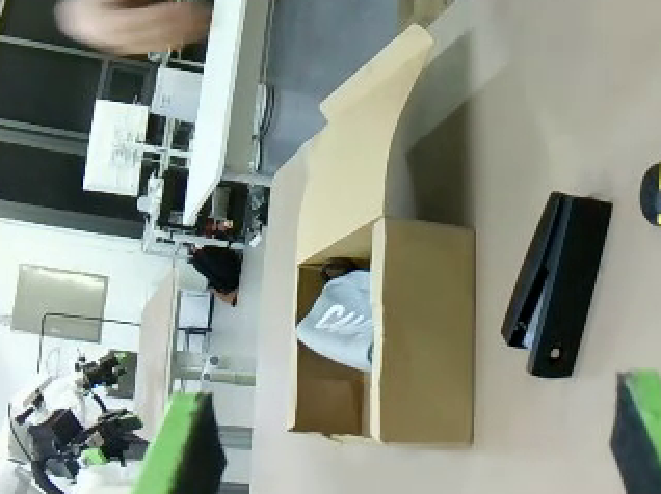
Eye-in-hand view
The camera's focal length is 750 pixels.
Q: In a depth image where larger numbers mean farther from the camera, which would have the smaller value, the stapler or the pouch?
A: the stapler
Q: Sweeping your eyes across this photo in one direction, from which side, right or left, should you start so that the pouch is seen before the stapler?
A: left
Q: If the pouch stays put and the stapler is nudged sideways toward it, is the stapler nudged right or left?
A: left
Q: Advising a photographer using on-camera flash on two matching objects: which risks being overexposed, the stapler or the pouch?
A: the stapler
